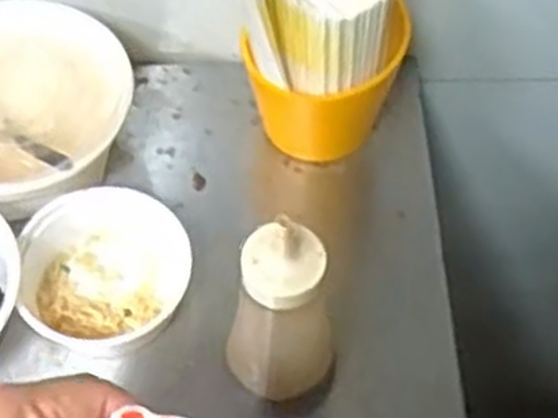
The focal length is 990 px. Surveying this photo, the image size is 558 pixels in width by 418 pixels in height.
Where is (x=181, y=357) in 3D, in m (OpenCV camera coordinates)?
(-0.067, 0.102, 0.675)

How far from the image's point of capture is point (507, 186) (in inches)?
40.61

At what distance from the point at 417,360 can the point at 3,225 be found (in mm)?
292

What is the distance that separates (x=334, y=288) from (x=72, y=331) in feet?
0.60

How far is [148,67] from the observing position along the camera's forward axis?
2.622 ft

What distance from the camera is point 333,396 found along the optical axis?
0.65m

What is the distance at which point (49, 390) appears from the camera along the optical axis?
0.38 m

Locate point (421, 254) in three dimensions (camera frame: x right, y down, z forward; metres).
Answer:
(0.102, 0.033, 0.705)

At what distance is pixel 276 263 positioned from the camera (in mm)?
499

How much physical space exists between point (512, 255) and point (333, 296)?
1.501ft

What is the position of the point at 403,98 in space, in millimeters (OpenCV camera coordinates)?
(99, -87, 781)

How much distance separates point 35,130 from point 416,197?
0.28 meters

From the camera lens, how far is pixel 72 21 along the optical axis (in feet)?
2.39

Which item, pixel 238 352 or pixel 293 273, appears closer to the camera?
pixel 293 273

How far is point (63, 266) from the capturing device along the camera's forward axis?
69.2 centimetres

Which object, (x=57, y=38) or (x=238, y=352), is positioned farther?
(x=57, y=38)

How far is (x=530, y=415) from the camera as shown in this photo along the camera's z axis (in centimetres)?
143.5

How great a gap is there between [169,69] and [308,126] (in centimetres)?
13.7

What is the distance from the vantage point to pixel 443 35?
2.528ft

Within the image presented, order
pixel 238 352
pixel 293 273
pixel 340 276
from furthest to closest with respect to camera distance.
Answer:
1. pixel 340 276
2. pixel 238 352
3. pixel 293 273

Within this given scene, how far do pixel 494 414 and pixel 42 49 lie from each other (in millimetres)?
962

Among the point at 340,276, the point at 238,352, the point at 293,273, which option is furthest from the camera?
the point at 340,276
